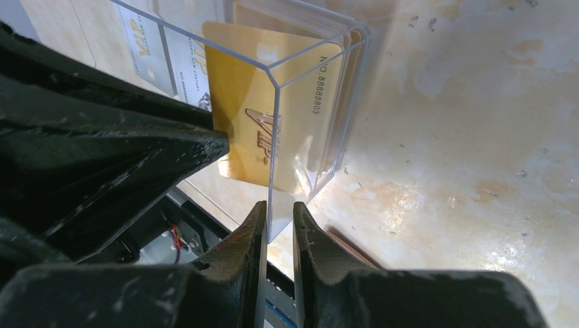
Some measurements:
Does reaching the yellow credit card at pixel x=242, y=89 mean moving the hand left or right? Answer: left
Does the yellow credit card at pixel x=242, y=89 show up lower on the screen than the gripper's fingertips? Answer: no
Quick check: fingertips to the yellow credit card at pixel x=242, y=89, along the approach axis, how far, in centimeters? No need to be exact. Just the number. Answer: 3
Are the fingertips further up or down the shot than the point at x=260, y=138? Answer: down
